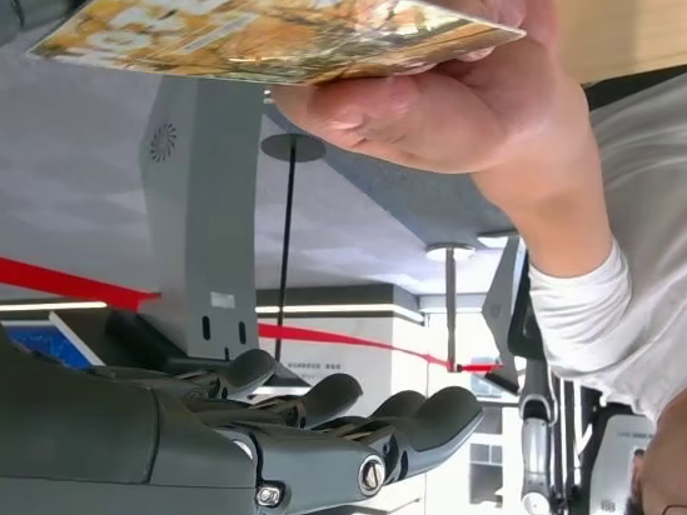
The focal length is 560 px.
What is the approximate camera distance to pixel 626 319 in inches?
24.75

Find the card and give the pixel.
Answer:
[260, 24]

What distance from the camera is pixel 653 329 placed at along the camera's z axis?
0.633 meters

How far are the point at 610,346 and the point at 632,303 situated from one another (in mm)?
54

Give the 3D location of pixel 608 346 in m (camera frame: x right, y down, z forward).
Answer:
(0.295, 0.100, 0.636)

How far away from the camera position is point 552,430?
4.957ft

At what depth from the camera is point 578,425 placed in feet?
5.010

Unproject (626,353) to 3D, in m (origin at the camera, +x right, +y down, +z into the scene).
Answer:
(0.318, 0.108, 0.642)

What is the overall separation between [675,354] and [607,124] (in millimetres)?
286

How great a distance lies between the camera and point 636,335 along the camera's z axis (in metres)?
0.636

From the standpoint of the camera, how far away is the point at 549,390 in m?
1.554

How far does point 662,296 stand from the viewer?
2.068 ft

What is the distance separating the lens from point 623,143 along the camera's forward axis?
2.279ft
